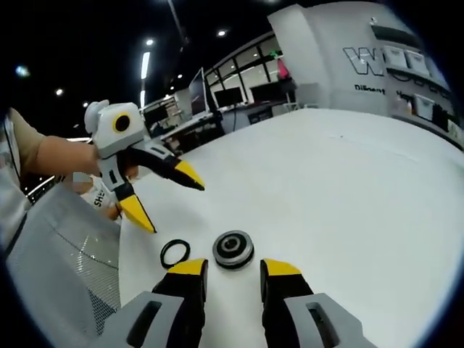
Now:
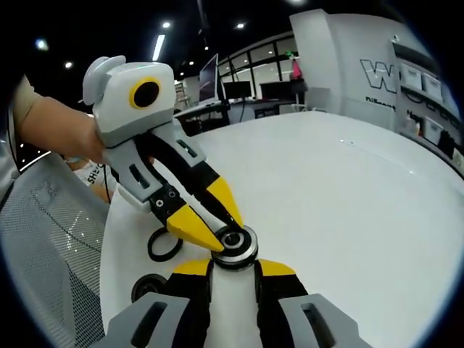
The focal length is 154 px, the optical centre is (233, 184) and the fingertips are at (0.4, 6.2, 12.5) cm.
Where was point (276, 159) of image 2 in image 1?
[269, 164]
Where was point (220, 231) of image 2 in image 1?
[220, 237]
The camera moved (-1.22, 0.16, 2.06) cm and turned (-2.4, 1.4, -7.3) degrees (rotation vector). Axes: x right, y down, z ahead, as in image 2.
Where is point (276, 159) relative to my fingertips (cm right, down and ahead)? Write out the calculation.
Match in image 1: (269, 164)
Lens distortion: small
Without the rotation = (269, 164) rotated by (2.4, -1.4, 7.3) degrees = (268, 162)
Disparity in x = 268 - 276 = -8 px, too small to triangulate
Depth by eye ≈ 28.2 cm
Right of the camera ≈ 8.1 cm
Down from the camera ≈ -4.7 cm
From the fingertips = (right, down, depth) - fingertips = (8.1, -4.7, 28.2) - (0.4, 6.2, 12.5) = (7.7, -10.9, 15.7) cm
Between the fingers? no
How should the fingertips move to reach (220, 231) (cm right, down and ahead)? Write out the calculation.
Match in image 1: (220, 237)
Lens distortion: small
Without the rotation = (220, 237) rotated by (2.4, -1.4, 7.3) degrees = (210, 228)
Disparity in x = 210 - 220 = -10 px
Pixels from centre = 210 - 233 = -23 px
Depth = (focal length · move right - pixels from centre · move ahead) / disparity = (154 · (-1.22) - (-23) · 2.06) / (-10) = (-187.88 - (-47.38)) / (-10) = -140.5 / (-10) = 14.1 cm
Right of the camera ≈ -1.3 cm
Down from the camera ≈ 4.5 cm
From the fingertips = (right, down, depth) - fingertips = (-1.3, 4.5, 14.1) - (0.4, 6.2, 12.5) = (-1.7, -1.7, 1.6) cm
Between the fingers? no
